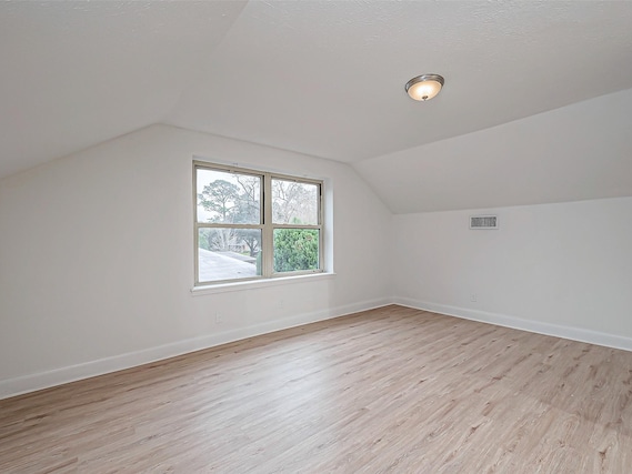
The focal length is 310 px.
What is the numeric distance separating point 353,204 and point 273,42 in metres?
3.26

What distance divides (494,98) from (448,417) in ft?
8.02

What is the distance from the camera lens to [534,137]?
3.07 metres

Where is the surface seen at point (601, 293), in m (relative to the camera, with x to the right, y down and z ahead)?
(3.17, 0.63, 3.41)

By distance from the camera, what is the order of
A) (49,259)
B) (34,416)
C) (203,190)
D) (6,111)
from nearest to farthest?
(6,111)
(34,416)
(49,259)
(203,190)

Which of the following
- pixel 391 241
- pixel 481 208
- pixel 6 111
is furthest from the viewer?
pixel 391 241

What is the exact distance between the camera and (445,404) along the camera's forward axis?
2243 mm

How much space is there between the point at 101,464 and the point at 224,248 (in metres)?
2.28

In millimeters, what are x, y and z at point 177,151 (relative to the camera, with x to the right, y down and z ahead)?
(-1426, -880, 3203)

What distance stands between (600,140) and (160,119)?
408cm

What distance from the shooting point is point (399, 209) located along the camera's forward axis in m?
5.26

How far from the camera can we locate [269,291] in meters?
3.90

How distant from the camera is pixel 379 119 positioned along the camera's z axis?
2.97 meters

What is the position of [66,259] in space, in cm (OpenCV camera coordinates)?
(-210, 19, 262)

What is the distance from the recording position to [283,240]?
13.8ft

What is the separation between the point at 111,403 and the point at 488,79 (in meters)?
3.61

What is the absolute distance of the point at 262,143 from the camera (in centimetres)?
372

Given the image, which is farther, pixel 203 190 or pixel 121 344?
pixel 203 190

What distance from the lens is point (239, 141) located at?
3604 millimetres

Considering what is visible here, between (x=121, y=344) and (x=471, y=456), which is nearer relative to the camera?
(x=471, y=456)

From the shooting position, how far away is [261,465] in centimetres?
167

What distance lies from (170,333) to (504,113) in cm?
383

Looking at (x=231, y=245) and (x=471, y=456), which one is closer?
(x=471, y=456)
